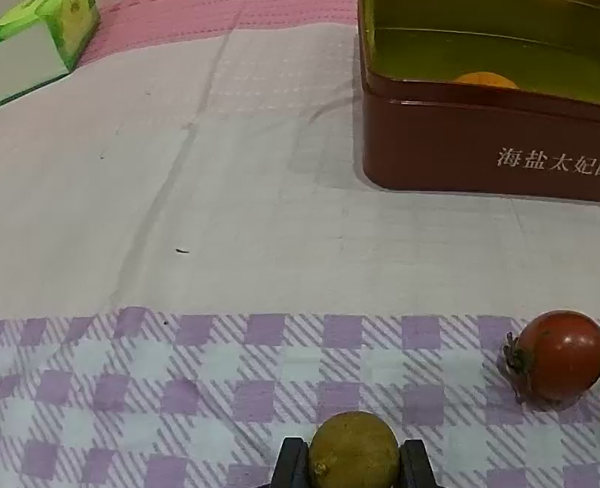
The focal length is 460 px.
Looking at this photo, what's the depth of the small yellow-green round fruit seen at (352,460)?
0.101 meters

How far is it from point (148,303) over to the small yellow-green round fruit seen at (352,460)?
0.099 meters

Am I right that point (68,228) is closer to the camera than point (25,109), or not?
yes

